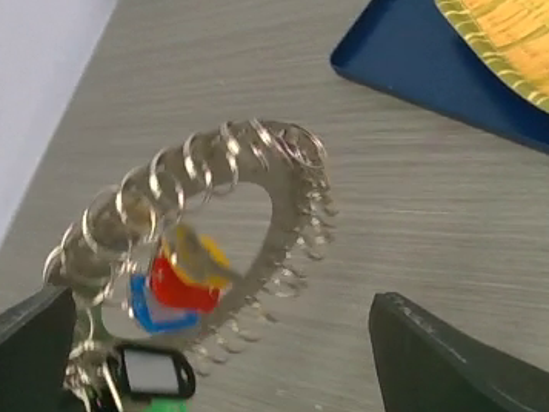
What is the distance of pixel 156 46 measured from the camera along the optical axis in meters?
0.77

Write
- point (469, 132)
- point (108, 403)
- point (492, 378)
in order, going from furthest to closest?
point (469, 132)
point (108, 403)
point (492, 378)

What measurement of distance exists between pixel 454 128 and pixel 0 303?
1.762 feet

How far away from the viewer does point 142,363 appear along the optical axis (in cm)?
21.6

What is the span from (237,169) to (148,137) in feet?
1.62

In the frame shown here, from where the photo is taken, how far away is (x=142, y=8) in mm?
835

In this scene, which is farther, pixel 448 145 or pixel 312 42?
pixel 312 42

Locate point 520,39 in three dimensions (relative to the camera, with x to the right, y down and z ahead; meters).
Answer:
(0.182, -0.124, 0.467)

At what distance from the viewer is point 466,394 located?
89mm

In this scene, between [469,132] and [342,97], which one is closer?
[469,132]

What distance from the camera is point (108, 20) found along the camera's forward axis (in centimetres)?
87.2

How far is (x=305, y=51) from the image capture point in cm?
61.4

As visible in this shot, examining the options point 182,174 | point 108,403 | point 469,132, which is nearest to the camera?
point 182,174

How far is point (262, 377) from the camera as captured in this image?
0.46 m

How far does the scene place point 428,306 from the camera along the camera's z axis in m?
0.42

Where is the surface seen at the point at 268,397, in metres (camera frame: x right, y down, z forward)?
(-0.005, 0.145, 0.451)

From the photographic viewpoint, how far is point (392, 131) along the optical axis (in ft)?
1.68

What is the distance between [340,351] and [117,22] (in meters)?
0.62

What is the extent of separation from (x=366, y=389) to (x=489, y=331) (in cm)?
9.0

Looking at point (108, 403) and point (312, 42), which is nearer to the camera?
point (108, 403)

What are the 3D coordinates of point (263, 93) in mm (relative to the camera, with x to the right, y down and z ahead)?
(-12, -114, 619)

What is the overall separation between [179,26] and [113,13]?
0.17 m

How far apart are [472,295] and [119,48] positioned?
1.966ft
